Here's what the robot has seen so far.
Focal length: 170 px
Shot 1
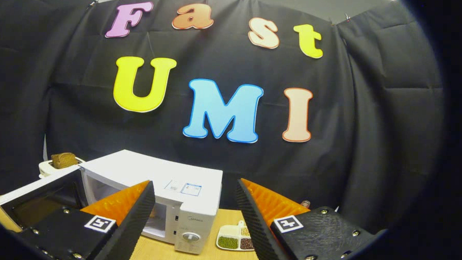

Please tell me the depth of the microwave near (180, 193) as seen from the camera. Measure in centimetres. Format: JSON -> {"answer_cm": 35.5}
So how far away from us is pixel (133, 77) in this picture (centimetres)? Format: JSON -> {"answer_cm": 65.1}
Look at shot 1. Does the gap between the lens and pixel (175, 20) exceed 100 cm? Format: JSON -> {"answer": false}
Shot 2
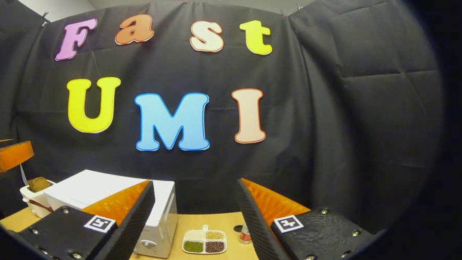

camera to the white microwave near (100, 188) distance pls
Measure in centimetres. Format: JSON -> {"answer_cm": 37.8}
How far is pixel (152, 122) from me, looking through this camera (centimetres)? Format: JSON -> {"answer_cm": 67.9}
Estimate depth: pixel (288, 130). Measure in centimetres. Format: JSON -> {"answer_cm": 86.4}
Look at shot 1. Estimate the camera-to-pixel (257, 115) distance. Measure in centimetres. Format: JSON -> {"answer_cm": 75.2}
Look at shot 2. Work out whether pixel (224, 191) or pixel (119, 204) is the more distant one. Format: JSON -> {"answer": "pixel (224, 191)"}
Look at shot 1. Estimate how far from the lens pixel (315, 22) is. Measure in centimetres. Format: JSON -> {"answer_cm": 77.5}
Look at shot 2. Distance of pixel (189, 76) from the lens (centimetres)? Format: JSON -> {"answer_cm": 71.7}
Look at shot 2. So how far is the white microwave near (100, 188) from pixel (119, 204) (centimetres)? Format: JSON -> {"answer_cm": 46.7}
